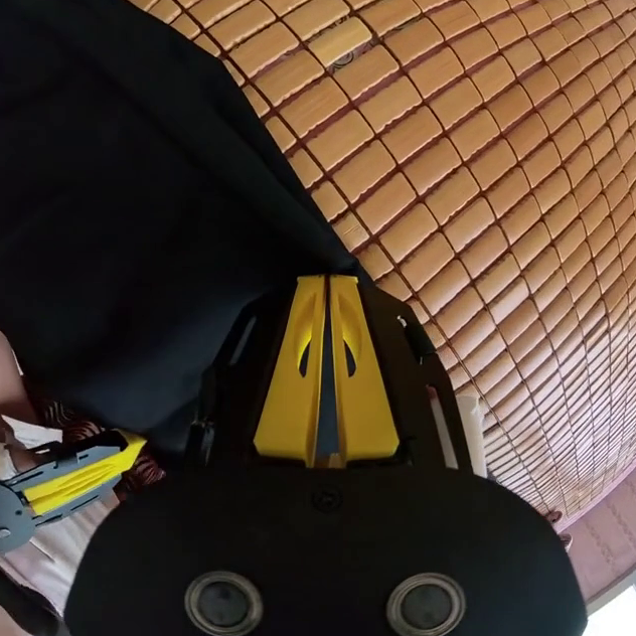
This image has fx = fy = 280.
Query: Depth comparison between the surface at (x=564, y=160) and the surface at (x=547, y=355): which is farther?
Result: The surface at (x=547, y=355).
Query: Judging from the image, how far is the surface at (x=564, y=160) from the surface at (x=487, y=150)?
Result: About 9.9 centimetres.
Query: What is the true 3D distance from the surface at (x=326, y=89) to the surface at (x=501, y=325)?
Result: About 26.2 centimetres.
